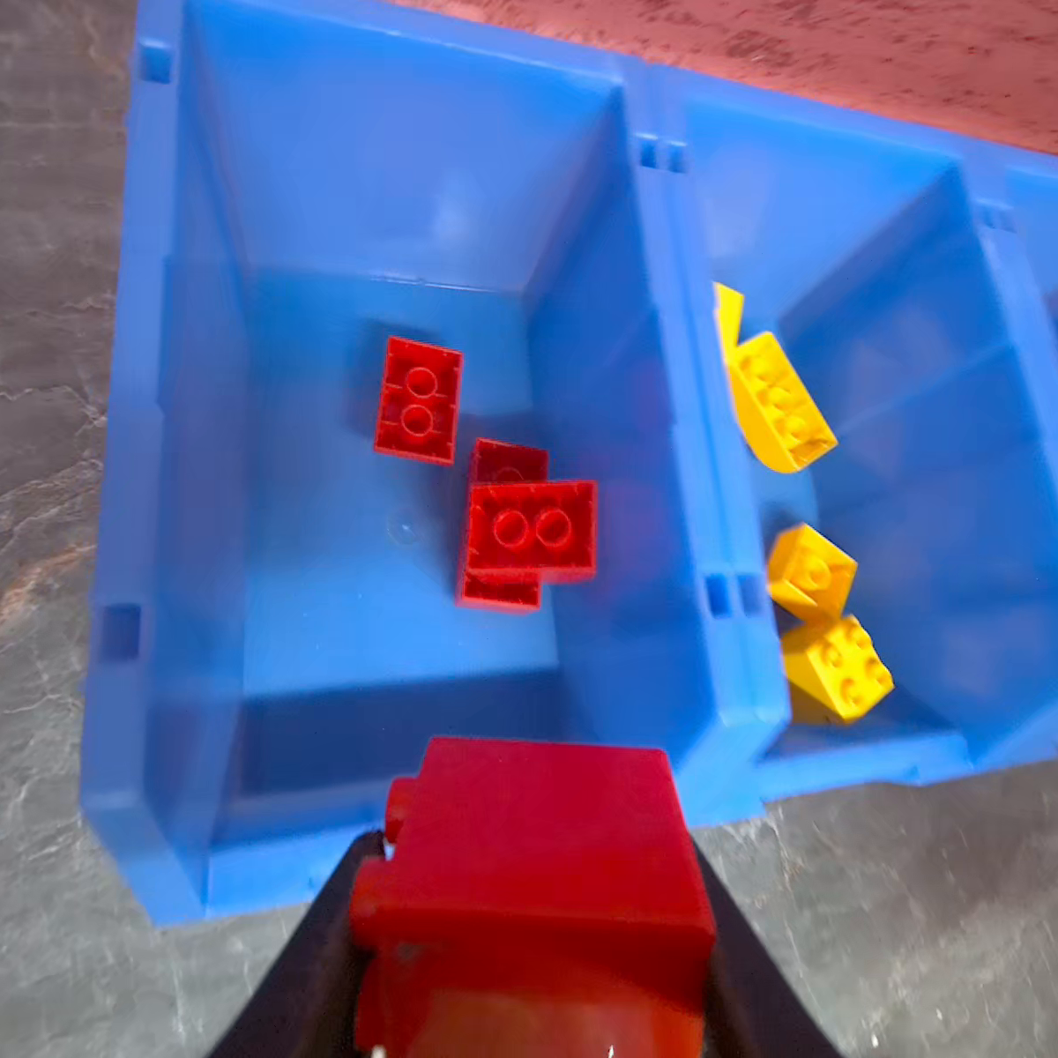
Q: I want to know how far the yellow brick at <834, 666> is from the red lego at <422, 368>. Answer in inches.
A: 8.1in
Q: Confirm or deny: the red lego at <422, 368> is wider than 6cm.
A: no
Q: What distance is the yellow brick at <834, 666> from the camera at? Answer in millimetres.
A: 249mm
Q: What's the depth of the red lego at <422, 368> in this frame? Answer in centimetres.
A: 24.4cm
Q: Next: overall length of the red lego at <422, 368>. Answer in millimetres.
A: 46mm
